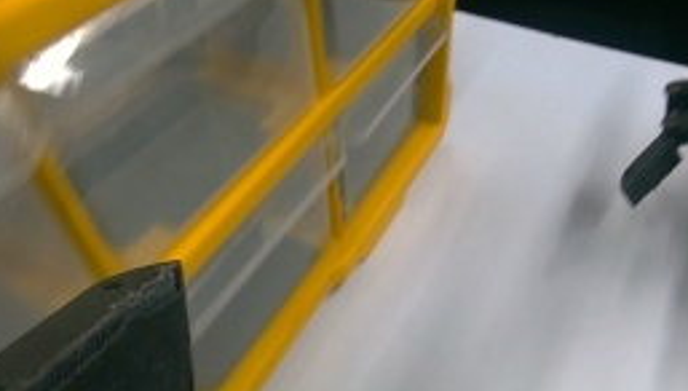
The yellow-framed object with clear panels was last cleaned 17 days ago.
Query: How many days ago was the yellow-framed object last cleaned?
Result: 17 days ago
Query: Looking at this photo, what's the depth of the point at [258, 191]?
Result: I'd estimate 23.3 cm.
Query: Are the camera and point [135, 389] more than 6 cm apart? Write 1 for yes and 0 for no.
Result: 1
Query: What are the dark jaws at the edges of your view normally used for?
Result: Gripping and holding objects
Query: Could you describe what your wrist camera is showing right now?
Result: A yellow-framed object with clear panels takes up much of the left side of the view, resting on a white surface. Dark gripper parts show at the lower left and the right edge, and the area beyond the surface is black. The picture is somewhat blurry.
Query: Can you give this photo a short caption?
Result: Yellow-framed clear container on a white surface
